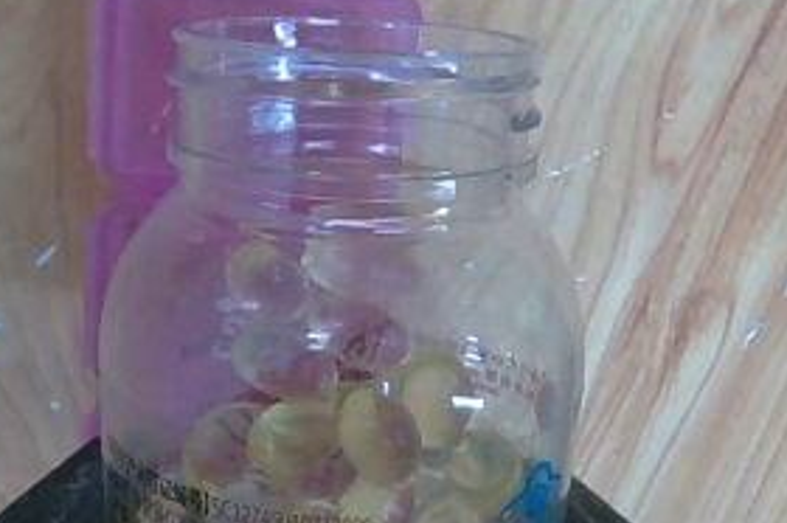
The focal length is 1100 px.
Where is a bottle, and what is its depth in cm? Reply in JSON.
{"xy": [341, 330], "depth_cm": 10.1}
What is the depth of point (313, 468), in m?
0.102
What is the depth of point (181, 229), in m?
0.107
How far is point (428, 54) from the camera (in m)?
0.100
